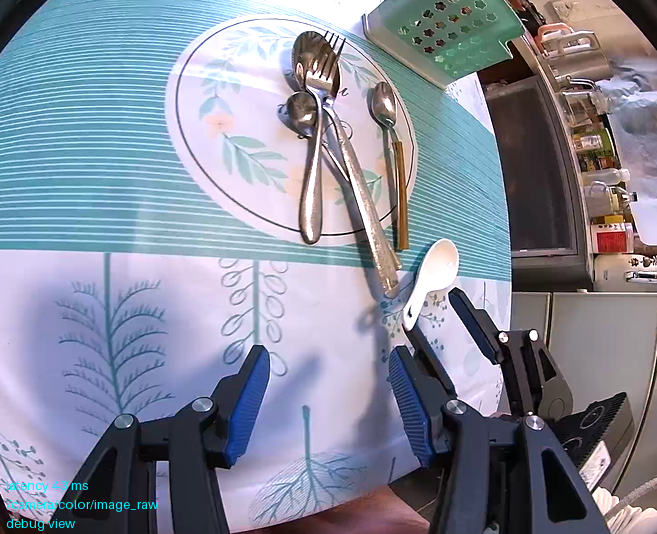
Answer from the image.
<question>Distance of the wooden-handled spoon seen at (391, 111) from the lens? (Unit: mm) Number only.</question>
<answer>197</answer>
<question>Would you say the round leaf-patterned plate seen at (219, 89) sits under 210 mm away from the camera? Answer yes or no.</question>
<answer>yes</answer>
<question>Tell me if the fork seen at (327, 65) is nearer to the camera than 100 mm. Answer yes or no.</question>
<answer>no</answer>
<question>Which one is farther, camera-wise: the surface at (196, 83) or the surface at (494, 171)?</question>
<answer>surface at (494, 171)</answer>
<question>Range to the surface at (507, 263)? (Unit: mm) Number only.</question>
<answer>321</answer>
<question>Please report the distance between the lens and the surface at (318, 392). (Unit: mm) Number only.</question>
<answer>159</answer>
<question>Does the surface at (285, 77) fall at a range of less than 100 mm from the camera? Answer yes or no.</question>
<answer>no</answer>
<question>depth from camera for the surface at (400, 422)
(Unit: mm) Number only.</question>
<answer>196</answer>
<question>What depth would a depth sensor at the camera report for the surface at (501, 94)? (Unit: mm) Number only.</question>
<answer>676</answer>
